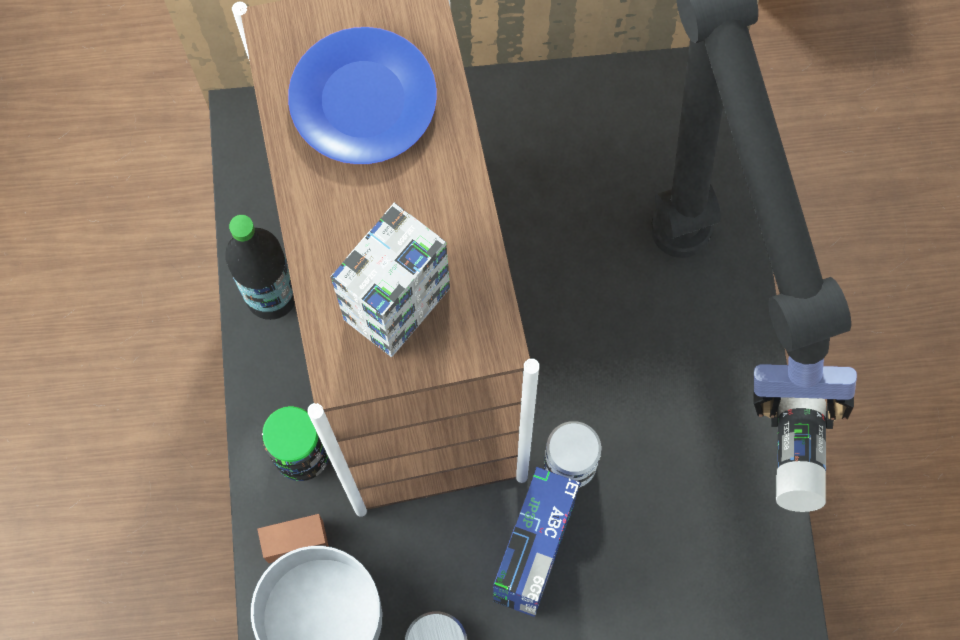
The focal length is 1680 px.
Q: What's the camera depth reading for pixel (768, 446)? Tell me briefly.
A: About 236 centimeters from the camera.
Q: What is the depth value of the bottle located at (801, 454)? Tell me briefly.
A: 207 centimeters.
Q: please estimate depth for the plate located at (362, 95)
Tell me briefly.
A: Roughly 183 centimeters from the viewpoint.
Q: I'd like the distance from the camera to pixel (870, 246). Tell me briefly.
A: 319 centimeters or so.
Q: What's the distance to the box located at (392, 279) from the camera position? Answer in a sentence.
A: The depth is 162 centimeters.
Q: Compute the norm of the vector from the plate located at (362, 95) to the bottle located at (801, 454). Answer in a sentence.
A: It comes to 71 centimeters.
Q: The box located at (392, 279) from pixel (387, 125), distance? Answer in a sentence.
A: It comes to 27 centimeters.
